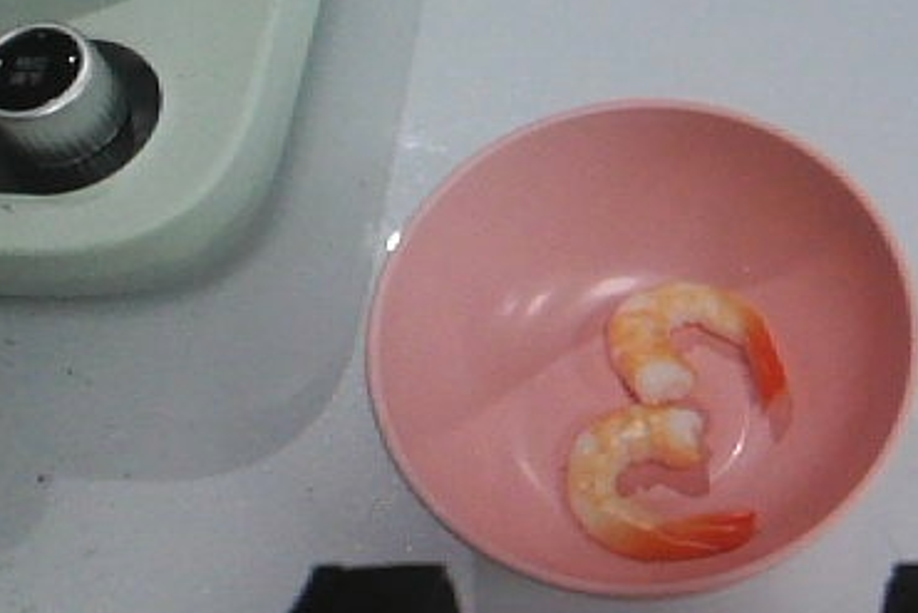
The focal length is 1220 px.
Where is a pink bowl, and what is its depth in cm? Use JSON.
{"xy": [596, 204], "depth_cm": 34.0}
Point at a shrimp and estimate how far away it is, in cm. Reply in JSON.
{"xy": [663, 435], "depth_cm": 32.9}
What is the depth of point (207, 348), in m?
0.367
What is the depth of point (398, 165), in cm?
39.5
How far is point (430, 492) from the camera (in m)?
0.281
